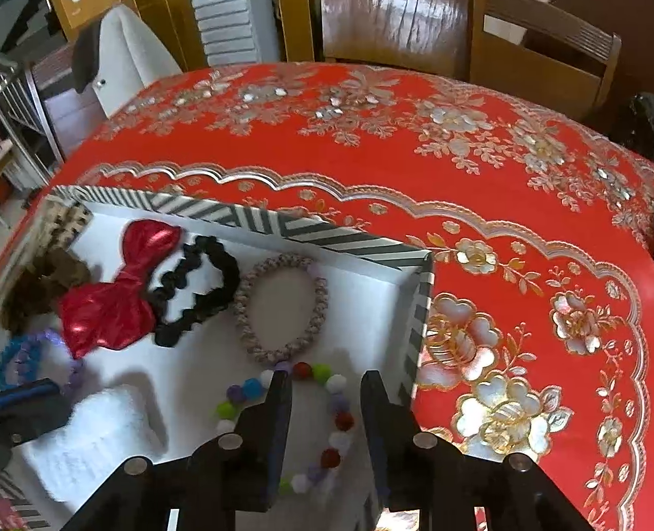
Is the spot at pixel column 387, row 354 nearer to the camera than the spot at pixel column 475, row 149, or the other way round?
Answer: the spot at pixel column 387, row 354
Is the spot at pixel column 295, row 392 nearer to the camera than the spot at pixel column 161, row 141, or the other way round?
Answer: the spot at pixel column 295, row 392
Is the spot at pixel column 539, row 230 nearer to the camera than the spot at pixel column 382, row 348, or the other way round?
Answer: the spot at pixel column 382, row 348
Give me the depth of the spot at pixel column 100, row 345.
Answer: roughly 14.6 centimeters
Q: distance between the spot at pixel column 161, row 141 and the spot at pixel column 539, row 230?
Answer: roughly 36.2 centimeters
